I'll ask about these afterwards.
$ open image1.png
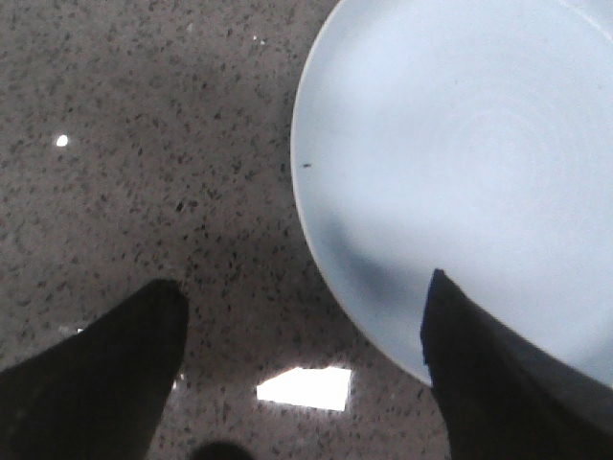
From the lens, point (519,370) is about 7.8 cm away.
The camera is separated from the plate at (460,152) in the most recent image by 20.4 cm.
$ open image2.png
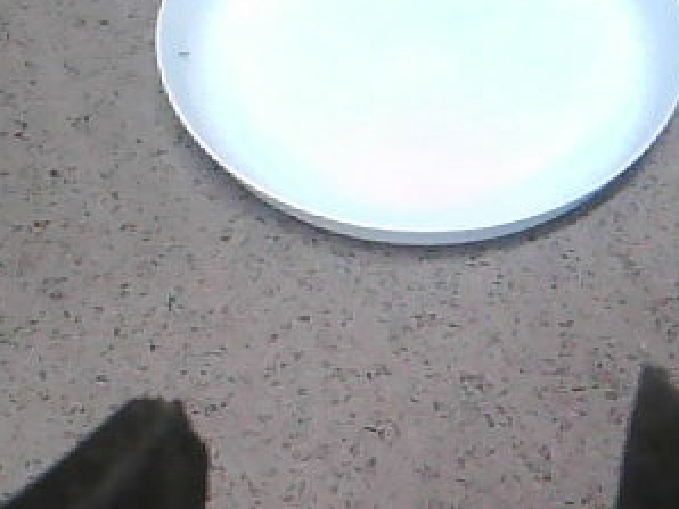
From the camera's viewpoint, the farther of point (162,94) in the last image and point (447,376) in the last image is point (162,94) in the last image.
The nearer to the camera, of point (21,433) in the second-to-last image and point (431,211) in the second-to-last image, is point (21,433) in the second-to-last image.
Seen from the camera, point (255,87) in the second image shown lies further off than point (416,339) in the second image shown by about 5.7 cm.
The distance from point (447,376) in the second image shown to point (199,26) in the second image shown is 16.1 cm.
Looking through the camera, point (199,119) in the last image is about 37.1 cm away.
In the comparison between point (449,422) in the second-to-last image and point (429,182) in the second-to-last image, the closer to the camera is point (449,422) in the second-to-last image.
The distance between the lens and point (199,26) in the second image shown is 40.2 cm.
